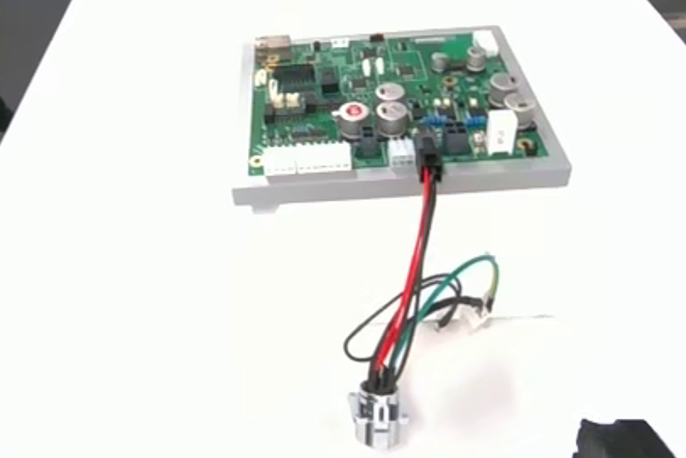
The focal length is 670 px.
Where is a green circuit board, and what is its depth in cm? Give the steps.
Position in the image: (289, 93)
Edges: (252, 106), (488, 99)
Span in the image = √((488 - 252)² + (106 - 99)²) = 236 px
True span ≈ 15.8 cm
Depth = focal length × true span / span in the image = 670 × 15.8 / 236 = 44.9 cm
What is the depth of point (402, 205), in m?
0.577
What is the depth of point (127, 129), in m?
0.682
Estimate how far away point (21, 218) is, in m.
0.592
